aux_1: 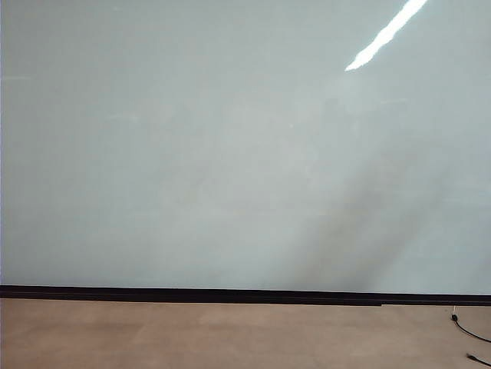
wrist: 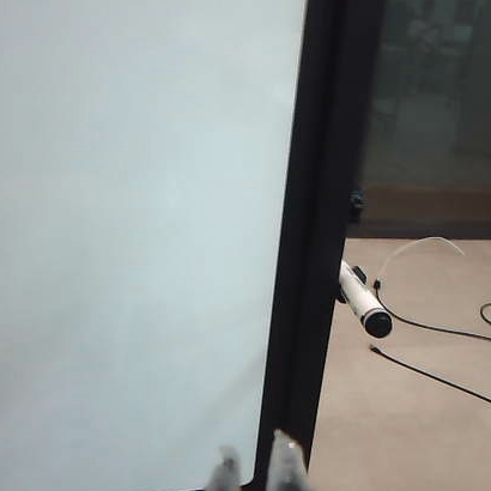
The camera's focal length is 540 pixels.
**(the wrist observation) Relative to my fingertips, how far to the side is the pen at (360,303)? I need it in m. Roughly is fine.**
Close to 0.03 metres right.

